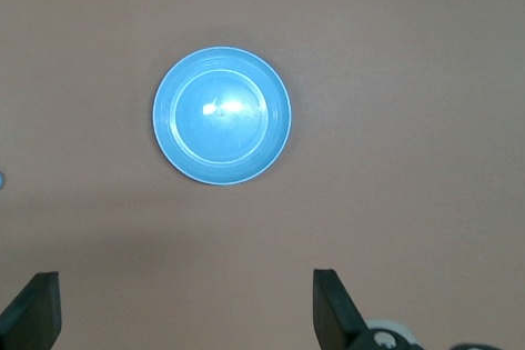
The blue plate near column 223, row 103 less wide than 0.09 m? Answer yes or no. No
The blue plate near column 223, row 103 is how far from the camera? Roughly 63.5 cm from the viewpoint.
